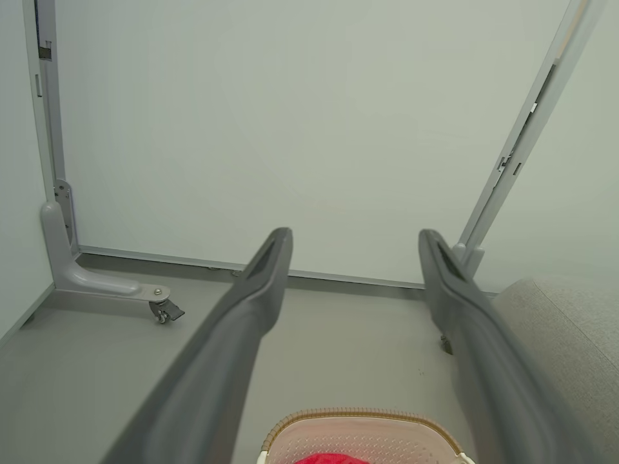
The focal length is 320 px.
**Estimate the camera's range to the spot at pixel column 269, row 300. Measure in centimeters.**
8.9 cm.

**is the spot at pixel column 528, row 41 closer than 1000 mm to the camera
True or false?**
True.

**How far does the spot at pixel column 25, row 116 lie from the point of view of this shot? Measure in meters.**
0.492 m.

